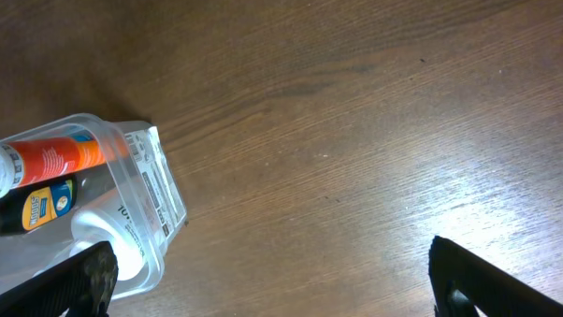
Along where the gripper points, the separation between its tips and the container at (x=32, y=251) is 7.1 in.
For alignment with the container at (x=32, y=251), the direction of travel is left.
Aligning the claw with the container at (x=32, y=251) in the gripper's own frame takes 10.0 in to the left and 6.7 in down.
